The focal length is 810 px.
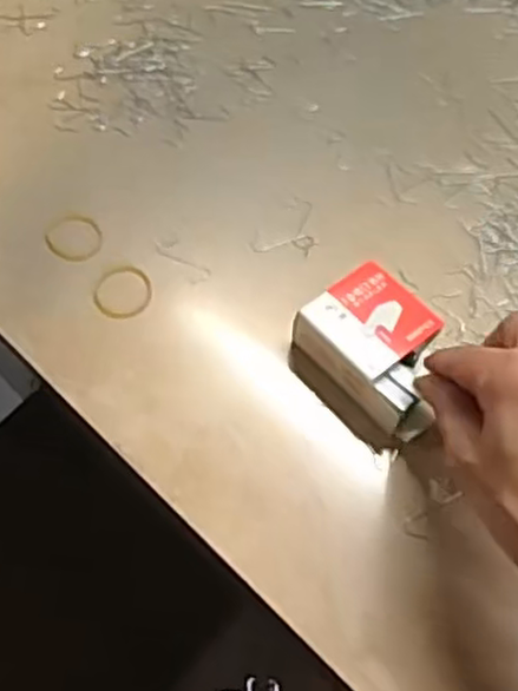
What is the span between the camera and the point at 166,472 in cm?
39.7

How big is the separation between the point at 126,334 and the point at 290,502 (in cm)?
12.4

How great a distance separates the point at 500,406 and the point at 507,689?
129mm

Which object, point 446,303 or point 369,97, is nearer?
point 446,303

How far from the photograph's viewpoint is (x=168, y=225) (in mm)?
472

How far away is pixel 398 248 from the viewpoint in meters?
0.473

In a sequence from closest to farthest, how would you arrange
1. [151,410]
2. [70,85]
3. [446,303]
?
[151,410], [446,303], [70,85]

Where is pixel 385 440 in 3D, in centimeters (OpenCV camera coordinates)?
(6.0, 4.6, 41.6)

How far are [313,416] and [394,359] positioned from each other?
0.163 feet

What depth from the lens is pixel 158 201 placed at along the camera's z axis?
0.481m

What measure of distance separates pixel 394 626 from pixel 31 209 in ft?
0.984

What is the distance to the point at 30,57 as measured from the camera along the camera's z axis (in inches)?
21.24

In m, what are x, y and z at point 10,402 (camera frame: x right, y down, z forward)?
(-0.136, 0.031, 0.430)

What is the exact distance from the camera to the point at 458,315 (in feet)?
1.494

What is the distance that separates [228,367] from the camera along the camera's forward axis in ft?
1.408

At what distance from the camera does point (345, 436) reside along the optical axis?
41.3 centimetres

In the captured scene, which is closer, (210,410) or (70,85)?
(210,410)

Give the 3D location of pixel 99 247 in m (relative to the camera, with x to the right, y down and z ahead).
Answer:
(-0.094, -0.058, 0.463)

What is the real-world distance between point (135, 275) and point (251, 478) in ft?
0.440

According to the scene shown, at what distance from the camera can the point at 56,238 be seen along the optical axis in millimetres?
463

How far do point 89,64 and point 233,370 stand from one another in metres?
0.254

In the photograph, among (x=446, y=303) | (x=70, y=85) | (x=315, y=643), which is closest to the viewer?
(x=315, y=643)

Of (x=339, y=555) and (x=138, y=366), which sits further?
(x=138, y=366)
